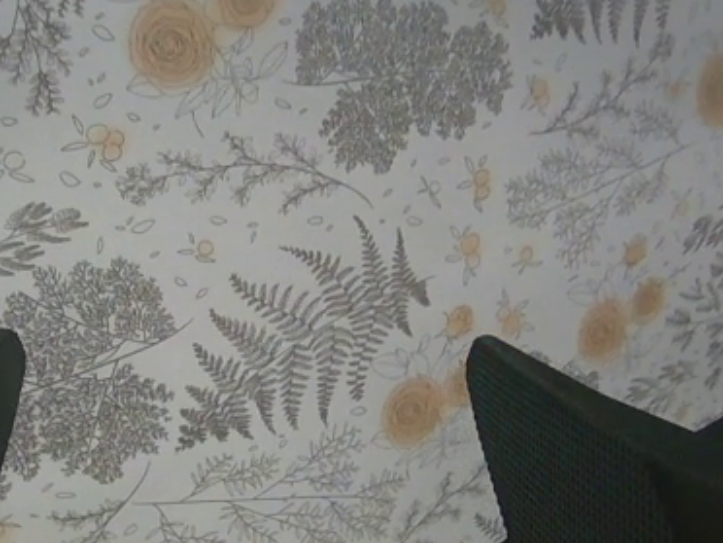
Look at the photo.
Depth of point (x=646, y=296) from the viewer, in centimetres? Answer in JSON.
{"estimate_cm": 52.2}

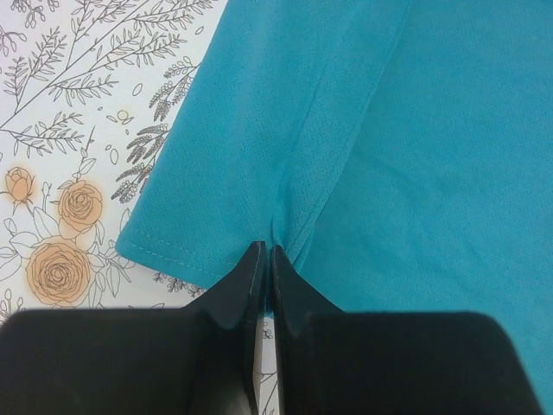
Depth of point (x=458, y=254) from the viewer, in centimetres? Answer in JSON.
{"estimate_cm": 17.4}

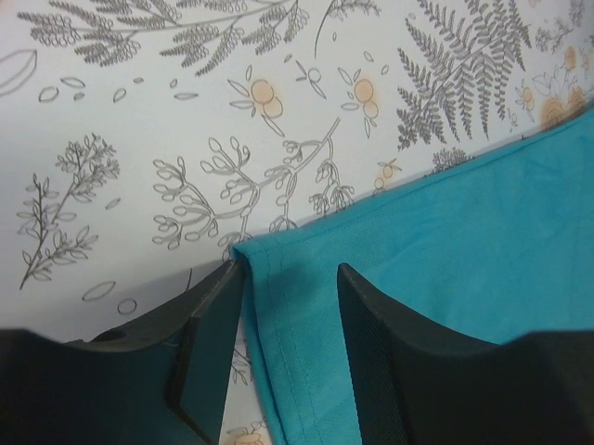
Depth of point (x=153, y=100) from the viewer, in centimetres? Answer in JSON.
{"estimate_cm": 13.5}

